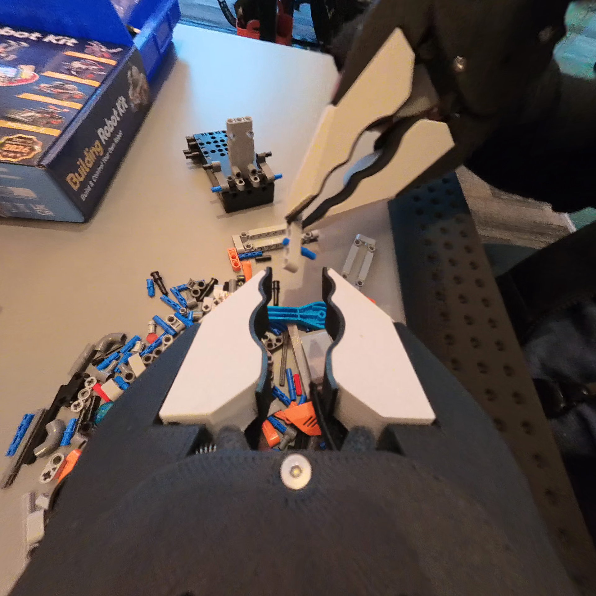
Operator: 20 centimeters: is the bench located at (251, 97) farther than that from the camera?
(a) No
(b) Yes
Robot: b
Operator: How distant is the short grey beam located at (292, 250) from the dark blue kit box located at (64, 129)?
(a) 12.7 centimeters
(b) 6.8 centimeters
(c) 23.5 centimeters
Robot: c
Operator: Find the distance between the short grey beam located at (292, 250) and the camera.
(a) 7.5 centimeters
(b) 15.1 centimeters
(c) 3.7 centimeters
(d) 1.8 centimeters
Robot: b
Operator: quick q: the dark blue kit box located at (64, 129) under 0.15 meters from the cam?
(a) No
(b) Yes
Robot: a
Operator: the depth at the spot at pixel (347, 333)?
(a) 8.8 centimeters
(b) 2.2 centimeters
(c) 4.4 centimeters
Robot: a
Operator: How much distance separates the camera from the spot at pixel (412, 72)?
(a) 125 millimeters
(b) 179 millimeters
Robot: a
